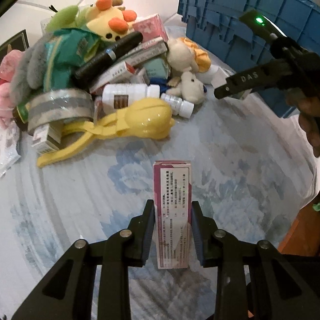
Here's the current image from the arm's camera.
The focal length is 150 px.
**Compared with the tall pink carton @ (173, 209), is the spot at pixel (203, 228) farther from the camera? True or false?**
False

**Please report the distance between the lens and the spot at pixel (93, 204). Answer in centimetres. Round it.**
15 centimetres

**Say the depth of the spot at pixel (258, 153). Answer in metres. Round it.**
0.21 metres

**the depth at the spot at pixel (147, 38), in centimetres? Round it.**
23 centimetres

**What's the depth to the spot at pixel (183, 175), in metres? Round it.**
0.11 metres

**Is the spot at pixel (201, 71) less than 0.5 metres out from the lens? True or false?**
True

